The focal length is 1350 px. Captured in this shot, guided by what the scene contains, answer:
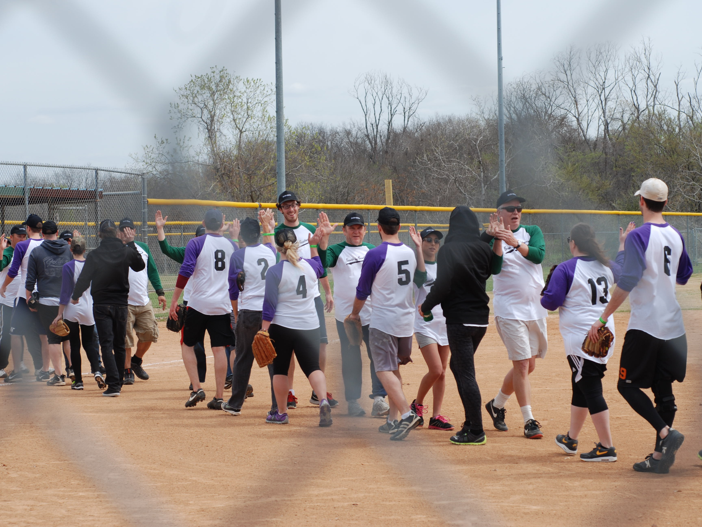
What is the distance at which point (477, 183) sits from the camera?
895 centimetres

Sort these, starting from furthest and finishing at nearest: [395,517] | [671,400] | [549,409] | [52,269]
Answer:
[52,269], [549,409], [671,400], [395,517]

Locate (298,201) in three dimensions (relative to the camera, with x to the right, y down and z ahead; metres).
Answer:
(-0.47, -0.56, 12.08)

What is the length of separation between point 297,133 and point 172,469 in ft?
12.9

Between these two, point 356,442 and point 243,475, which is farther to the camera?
point 356,442

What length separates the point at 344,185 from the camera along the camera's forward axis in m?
33.9

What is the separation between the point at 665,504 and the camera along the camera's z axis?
6742 millimetres

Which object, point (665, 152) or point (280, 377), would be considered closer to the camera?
point (665, 152)

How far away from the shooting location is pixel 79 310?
548 inches

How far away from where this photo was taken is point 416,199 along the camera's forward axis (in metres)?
22.3

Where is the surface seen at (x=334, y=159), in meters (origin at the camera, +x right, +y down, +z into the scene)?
(-0.14, -0.89, 11.56)

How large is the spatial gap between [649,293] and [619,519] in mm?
1845

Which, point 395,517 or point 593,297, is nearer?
point 395,517

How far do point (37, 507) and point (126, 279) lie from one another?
22.8ft

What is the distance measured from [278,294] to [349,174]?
37.1 ft

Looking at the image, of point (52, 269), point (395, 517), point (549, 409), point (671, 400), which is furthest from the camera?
point (52, 269)

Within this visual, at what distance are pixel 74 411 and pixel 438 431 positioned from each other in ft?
11.2

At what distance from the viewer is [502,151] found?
405 cm

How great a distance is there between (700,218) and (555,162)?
144 feet

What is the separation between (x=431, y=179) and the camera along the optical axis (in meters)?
6.27

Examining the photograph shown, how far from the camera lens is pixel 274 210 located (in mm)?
22766

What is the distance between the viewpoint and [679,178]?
1805 cm

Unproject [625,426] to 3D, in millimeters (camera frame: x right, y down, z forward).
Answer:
(2091, 1241, 10305)
